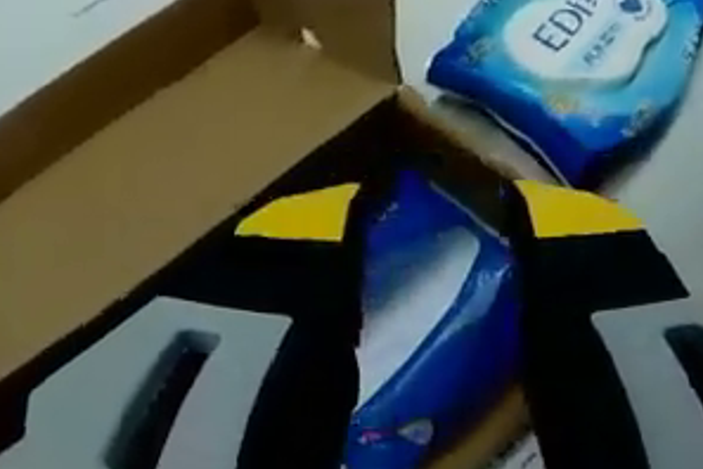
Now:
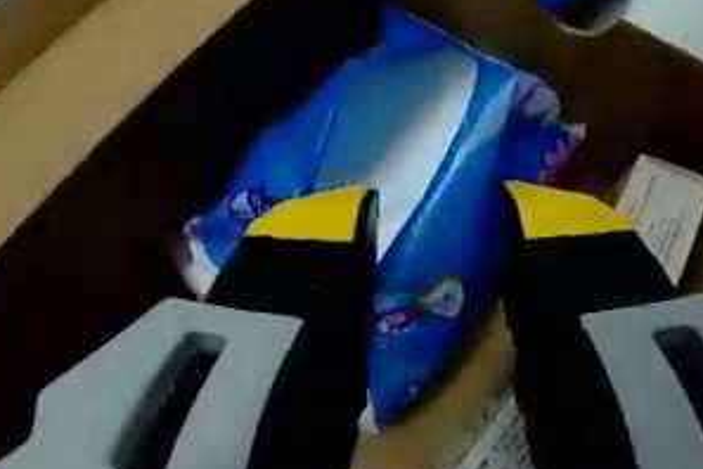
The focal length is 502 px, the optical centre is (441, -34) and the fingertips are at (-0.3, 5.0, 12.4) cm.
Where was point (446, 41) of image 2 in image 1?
[454, 211]
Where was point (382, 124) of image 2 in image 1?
[387, 277]
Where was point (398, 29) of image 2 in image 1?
[412, 194]
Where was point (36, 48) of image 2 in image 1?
[81, 136]
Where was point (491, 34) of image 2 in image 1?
[495, 217]
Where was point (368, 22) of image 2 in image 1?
[384, 184]
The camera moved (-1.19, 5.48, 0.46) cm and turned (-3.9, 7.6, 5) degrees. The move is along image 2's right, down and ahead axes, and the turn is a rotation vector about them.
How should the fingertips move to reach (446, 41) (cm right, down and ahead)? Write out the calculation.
In image 1: (454, 211)
Lens distortion: too large to triangulate
Depth: about 17.1 cm
Right of the camera = (x - centre x) * depth / focal length = (446 - 441) * 17.1 / 502 = 0.2 cm
Down from the camera = (y - centre y) * depth / focal length = (41 - (-34)) * 17.1 / 502 = 2.6 cm
Offset = (right, down, depth) - fingertips = (0.2, 2.6, 17.1) - (-0.3, 5.0, 12.4) = (0.5, -2.4, 4.7) cm
Would closing now pinch that exact spot? no
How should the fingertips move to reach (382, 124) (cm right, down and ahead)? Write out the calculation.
In image 1: (387, 277)
Lens distortion: too large to triangulate
Depth: about 14.5 cm
Right of the camera: about -1.8 cm
Down from the camera: about 4.7 cm
Offset = (right, down, depth) - fingertips = (-1.8, 4.7, 14.5) - (-0.3, 5.0, 12.4) = (-1.5, -0.3, 2.1) cm
Would closing now pinch that exact spot? no
